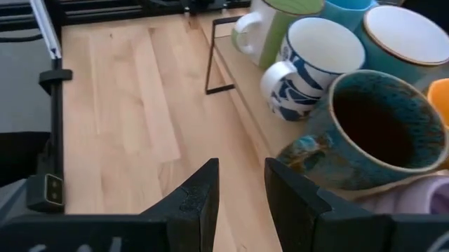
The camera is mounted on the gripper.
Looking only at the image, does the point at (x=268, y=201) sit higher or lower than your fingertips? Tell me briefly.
The point at (x=268, y=201) is lower in the image.
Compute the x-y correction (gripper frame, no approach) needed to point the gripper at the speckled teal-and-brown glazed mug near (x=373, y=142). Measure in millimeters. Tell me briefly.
You'd move 150 millimetres to the right and 44 millimetres down.
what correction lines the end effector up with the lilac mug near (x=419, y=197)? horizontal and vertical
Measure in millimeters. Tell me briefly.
134 millimetres to the right and 50 millimetres down.
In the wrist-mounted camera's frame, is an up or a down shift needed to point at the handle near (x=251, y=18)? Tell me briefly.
Up, in the image.
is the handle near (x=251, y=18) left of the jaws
no
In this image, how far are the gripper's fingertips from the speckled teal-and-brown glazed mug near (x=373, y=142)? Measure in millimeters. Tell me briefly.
200 millimetres away.
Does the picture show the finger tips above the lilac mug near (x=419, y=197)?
Yes.
